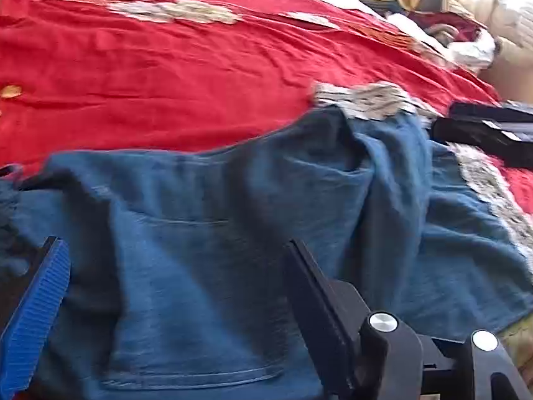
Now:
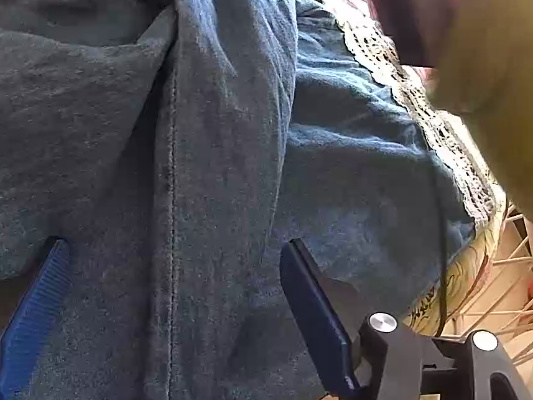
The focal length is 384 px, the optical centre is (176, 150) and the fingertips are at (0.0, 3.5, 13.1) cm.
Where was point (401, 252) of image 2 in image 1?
[485, 305]
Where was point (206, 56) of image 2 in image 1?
[384, 183]
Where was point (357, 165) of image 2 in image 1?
[463, 250]
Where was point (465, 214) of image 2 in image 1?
out of view
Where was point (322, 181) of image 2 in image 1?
[441, 257]
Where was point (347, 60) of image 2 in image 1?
[462, 185]
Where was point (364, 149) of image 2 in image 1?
[468, 241]
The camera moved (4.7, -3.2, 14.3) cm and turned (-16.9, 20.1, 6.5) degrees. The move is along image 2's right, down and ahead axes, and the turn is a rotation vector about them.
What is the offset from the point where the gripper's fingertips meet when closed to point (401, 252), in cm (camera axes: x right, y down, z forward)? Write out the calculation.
Match in image 1: (485, 305)
Lens distortion: too large to triangulate
Depth ≈ 16.7 cm
Right of the camera ≈ 11.6 cm
Down from the camera ≈ 5.2 cm
Offset = (right, down, depth) − fingertips = (11.6, 5.2, 16.7) − (0.0, 3.5, 13.1) = (11.6, 1.7, 3.6) cm
Between the fingers? no
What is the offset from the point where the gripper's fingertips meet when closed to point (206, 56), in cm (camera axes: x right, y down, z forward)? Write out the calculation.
Match in image 1: (384, 183)
Lens distortion: too large to triangulate
Depth ≈ 13.7 cm
Right of the camera = (x − centre x) × depth ÷ focal length = (206 − 176) × 13.7 ÷ 384 = 1.1 cm
Down from the camera = (y − centre y) × depth ÷ focal length = (56 − 150) × 13.7 ÷ 384 = -3.4 cm
Offset = (right, down, depth) − fingertips = (1.1, -3.4, 13.7) − (0.0, 3.5, 13.1) = (1.1, -6.9, 0.6) cm
Between the fingers? no
